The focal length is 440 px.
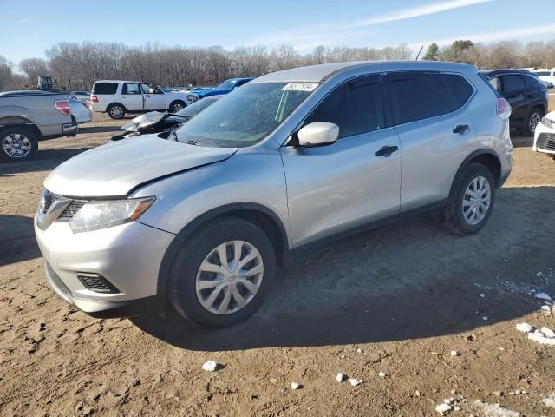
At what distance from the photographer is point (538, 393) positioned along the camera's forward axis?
97.6 inches

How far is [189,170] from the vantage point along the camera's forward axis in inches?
116

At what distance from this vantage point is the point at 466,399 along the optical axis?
246cm

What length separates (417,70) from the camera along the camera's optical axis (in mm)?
4305

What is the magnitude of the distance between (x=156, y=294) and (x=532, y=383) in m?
2.32

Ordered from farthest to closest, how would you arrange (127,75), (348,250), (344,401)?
(127,75)
(348,250)
(344,401)

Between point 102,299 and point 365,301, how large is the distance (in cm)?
199

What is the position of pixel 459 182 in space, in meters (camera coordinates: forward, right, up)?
(4.51, 1.86, 0.27)

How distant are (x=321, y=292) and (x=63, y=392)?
2014 mm

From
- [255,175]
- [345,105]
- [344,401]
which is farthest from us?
[345,105]

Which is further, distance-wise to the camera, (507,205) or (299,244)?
(507,205)

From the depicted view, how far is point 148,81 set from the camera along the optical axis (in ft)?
239

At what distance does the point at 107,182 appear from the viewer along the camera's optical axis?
2.82 metres

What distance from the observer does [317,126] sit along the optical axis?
3234 mm

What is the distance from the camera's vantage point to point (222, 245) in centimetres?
299

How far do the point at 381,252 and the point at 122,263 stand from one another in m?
2.70

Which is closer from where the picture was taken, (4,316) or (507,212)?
(4,316)

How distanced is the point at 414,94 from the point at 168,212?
2717mm

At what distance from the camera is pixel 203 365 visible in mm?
2824

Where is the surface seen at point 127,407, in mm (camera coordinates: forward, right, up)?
(2479, -848, -1122)

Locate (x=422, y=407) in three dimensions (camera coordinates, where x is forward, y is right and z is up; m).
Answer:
(2.41, 0.80, -1.09)

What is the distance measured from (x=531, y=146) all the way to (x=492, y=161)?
21.3 feet
